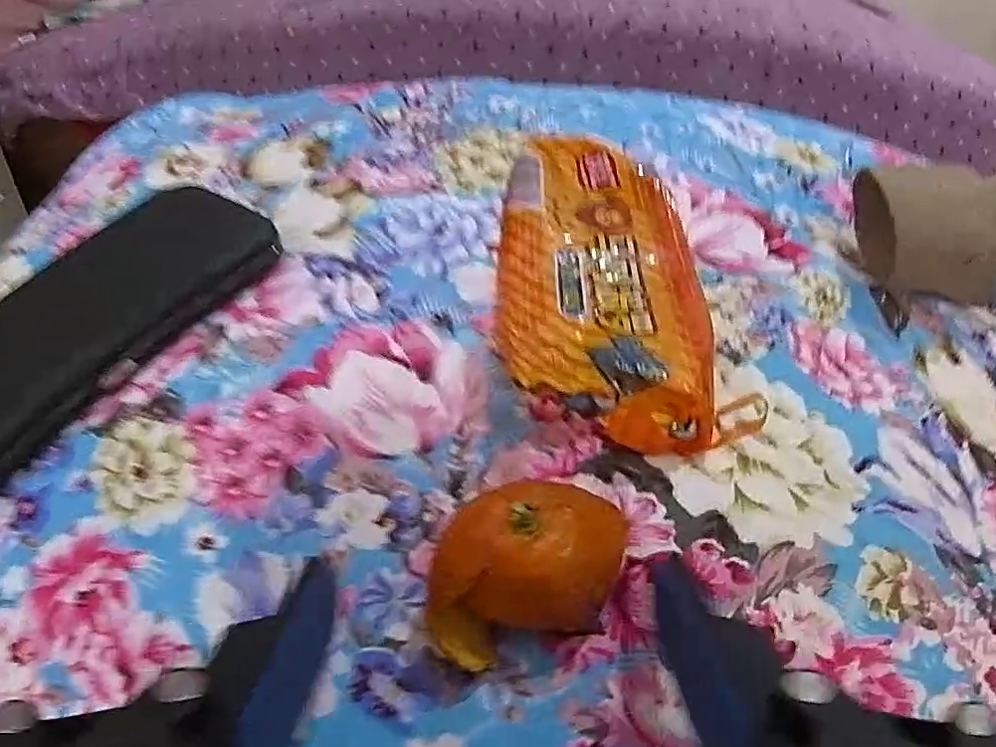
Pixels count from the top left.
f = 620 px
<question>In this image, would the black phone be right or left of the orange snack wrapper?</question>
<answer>left</answer>
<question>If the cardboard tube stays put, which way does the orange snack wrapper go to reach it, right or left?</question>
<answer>right</answer>
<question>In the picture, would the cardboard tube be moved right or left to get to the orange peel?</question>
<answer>left</answer>
